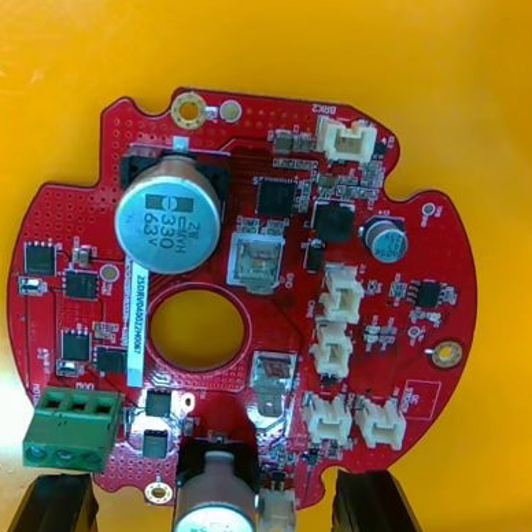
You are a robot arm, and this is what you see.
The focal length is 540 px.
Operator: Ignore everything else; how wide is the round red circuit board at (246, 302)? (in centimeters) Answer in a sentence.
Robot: The span of the round red circuit board at (246, 302) from edge to edge is 9 cm.
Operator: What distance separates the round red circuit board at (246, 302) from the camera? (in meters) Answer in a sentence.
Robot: Along the camera's viewing axis, the round red circuit board at (246, 302) is 0.10 m out.
